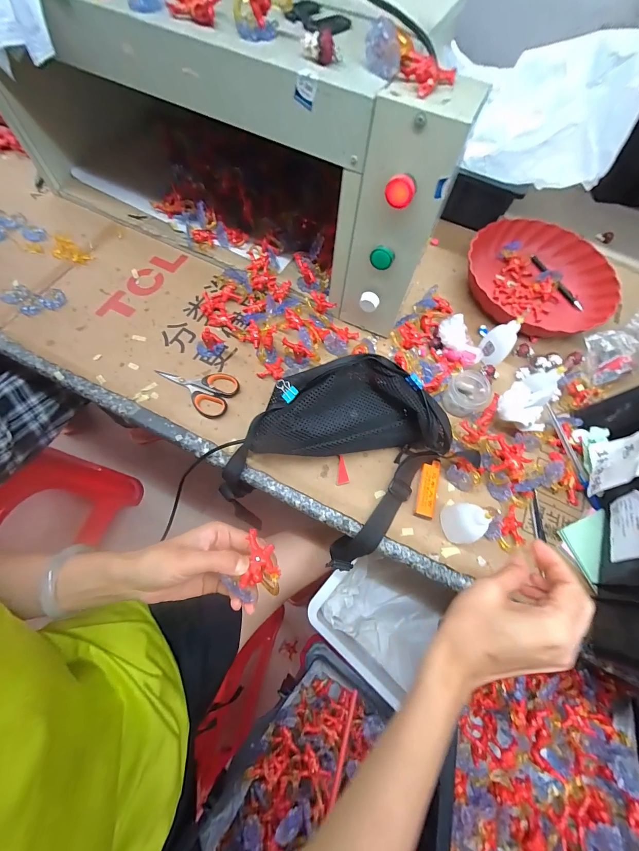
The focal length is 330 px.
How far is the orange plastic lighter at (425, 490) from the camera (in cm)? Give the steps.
Edges: (433, 461), (425, 519)
Actual size ≈ 7.5 cm
Apparent size = sqrt((433 - 425)^2 + (519 - 461)^2) = 59 px
Distance = focal length * actual size / apparent size = 330 * 7.5 / 59 = 41.9 cm
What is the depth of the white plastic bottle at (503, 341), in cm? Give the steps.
Edges: (523, 316), (482, 363)
Actual size ≈ 8.9 cm
Apparent size = sqrt((523 - 482)^2 + (363 - 316)^2) = 62 px
Distance = focal length * actual size / apparent size = 330 * 8.9 / 62 = 47.4 cm
